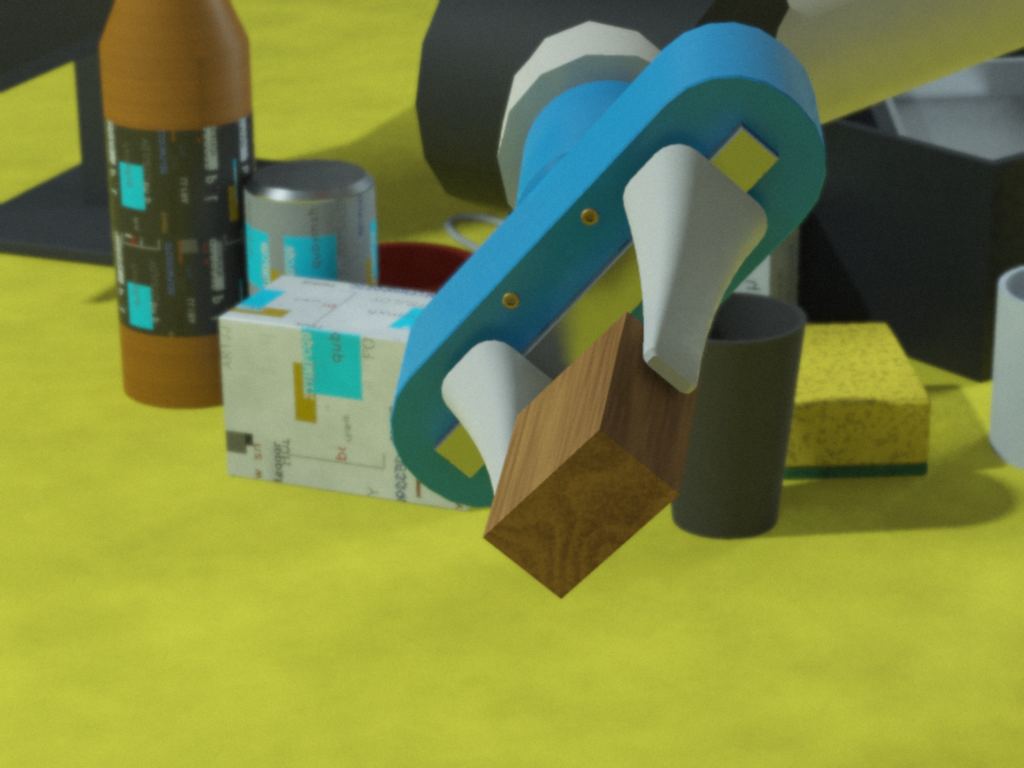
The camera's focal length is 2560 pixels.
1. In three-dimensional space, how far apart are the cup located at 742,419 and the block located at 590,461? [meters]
0.55
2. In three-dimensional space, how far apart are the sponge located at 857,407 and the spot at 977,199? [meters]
0.17
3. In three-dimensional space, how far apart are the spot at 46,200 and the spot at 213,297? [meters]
0.38
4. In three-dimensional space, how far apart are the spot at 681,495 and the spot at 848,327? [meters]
0.19
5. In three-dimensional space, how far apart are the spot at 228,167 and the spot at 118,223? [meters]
0.07
